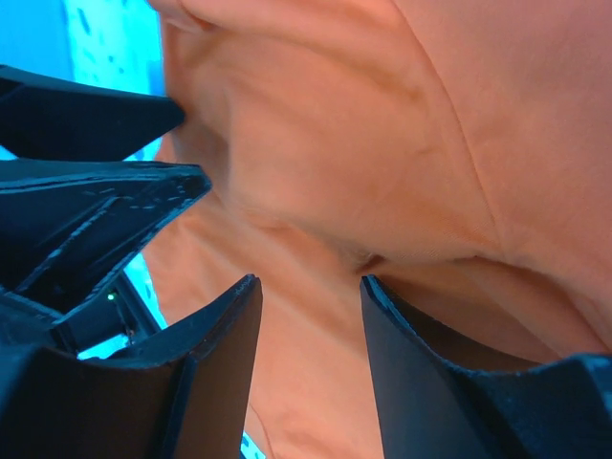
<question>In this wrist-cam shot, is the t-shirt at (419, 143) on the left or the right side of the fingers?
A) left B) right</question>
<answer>B</answer>
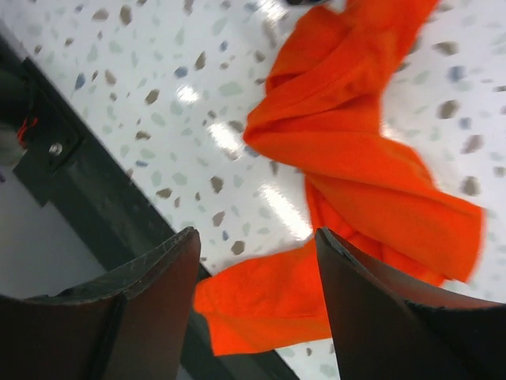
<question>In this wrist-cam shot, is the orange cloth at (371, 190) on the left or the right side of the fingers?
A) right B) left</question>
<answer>A</answer>
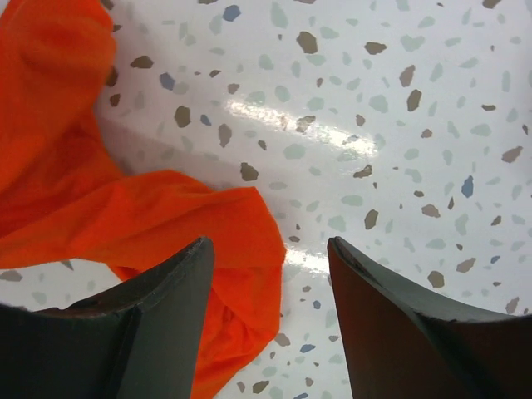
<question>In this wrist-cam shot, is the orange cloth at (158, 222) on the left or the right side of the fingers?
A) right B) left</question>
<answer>B</answer>
